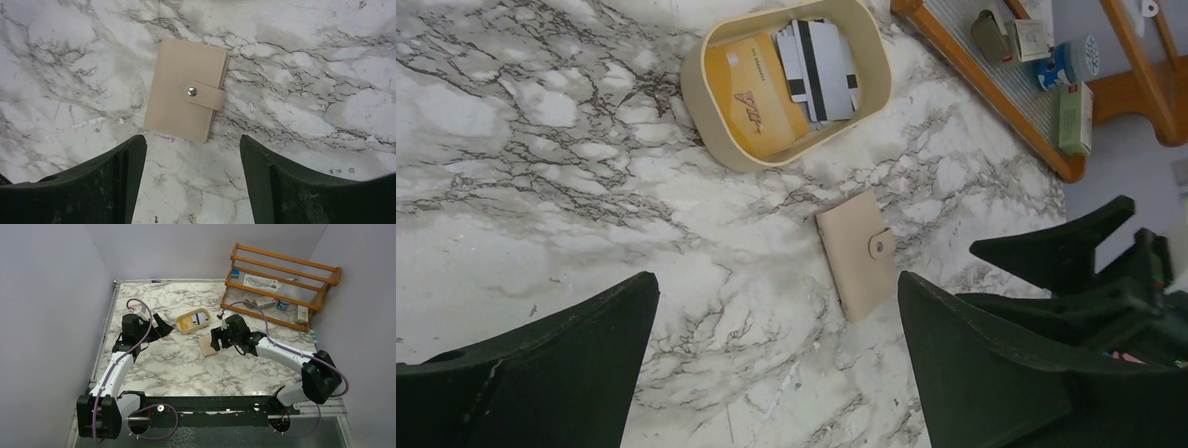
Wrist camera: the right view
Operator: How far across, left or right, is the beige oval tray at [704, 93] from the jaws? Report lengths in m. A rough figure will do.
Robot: It's 0.05 m left.
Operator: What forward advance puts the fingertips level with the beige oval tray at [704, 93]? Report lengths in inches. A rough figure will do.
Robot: I'd say 6 in.
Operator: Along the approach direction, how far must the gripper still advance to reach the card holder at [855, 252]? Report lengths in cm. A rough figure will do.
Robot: Around 14 cm to go.
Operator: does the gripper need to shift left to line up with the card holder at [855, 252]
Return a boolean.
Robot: False
